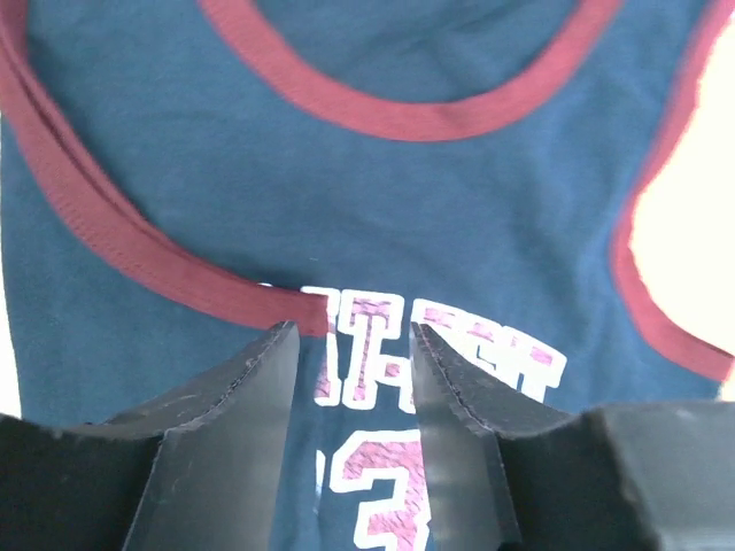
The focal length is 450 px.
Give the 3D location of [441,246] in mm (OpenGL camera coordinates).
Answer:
(35, 18, -222)

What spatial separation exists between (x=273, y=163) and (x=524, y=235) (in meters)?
0.132

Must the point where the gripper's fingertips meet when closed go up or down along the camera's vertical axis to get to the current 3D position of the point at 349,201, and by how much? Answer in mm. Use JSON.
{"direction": "up", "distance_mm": 53}

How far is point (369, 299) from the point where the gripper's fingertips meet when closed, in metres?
0.064

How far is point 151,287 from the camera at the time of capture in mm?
185

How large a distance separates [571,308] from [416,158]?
0.124m

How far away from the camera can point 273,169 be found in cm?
19.2

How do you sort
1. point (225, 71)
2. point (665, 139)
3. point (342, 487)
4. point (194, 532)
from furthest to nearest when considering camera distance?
point (665, 139) → point (342, 487) → point (225, 71) → point (194, 532)

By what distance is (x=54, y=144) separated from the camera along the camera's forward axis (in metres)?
0.166

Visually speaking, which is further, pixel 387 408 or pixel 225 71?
pixel 387 408

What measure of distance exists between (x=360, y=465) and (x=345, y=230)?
0.385ft

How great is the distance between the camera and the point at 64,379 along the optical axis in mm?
181

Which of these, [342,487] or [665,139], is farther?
[665,139]

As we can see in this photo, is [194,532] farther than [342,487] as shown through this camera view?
No

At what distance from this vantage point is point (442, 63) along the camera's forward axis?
0.677 ft

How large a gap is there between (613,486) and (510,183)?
0.700 feet

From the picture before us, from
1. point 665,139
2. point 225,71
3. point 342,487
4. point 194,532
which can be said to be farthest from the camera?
point 665,139

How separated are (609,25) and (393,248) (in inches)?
6.35

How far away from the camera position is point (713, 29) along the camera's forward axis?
0.247m

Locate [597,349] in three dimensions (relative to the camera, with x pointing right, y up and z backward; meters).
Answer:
(0.134, -0.040, -0.263)

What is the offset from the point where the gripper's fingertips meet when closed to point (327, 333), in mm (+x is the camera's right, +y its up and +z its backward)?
(-14, -8, -59)

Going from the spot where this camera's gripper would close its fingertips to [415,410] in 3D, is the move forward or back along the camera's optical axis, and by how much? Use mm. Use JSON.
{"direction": "back", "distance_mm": 49}

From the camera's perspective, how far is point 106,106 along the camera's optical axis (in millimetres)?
170

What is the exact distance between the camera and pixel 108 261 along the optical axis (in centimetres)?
17.8

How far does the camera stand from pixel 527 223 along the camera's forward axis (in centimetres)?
23.4

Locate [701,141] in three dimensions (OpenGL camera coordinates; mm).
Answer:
(193, 82, -260)

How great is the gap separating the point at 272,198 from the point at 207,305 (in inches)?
2.13
